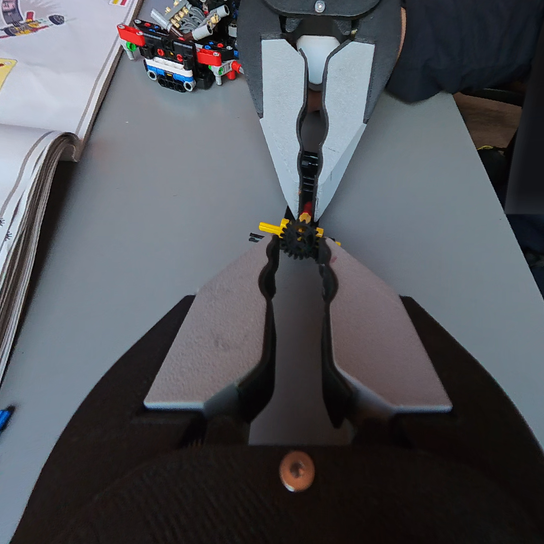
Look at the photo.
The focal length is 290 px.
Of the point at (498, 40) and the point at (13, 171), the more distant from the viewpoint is the point at (498, 40).
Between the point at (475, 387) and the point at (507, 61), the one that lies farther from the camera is the point at (507, 61).
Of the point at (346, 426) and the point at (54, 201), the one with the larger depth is the point at (54, 201).
